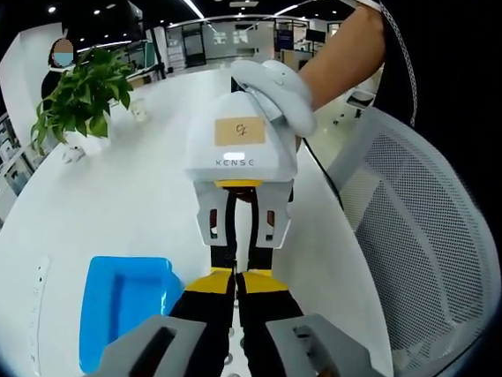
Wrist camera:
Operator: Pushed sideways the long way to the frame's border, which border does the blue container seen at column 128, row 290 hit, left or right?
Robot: right
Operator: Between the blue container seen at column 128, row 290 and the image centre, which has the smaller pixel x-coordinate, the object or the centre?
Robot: the object
